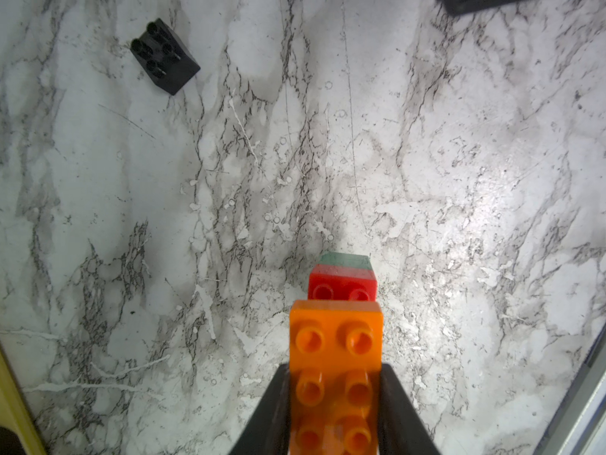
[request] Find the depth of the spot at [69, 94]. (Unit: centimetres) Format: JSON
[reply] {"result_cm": 20.8}
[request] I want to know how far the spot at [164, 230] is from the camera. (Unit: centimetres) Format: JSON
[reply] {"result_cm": 21.1}
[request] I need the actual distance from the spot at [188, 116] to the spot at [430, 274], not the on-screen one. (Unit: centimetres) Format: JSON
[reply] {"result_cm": 21.3}
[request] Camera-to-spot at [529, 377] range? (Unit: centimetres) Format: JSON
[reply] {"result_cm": 18.4}
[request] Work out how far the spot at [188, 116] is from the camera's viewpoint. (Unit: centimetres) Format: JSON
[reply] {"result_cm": 19.8}
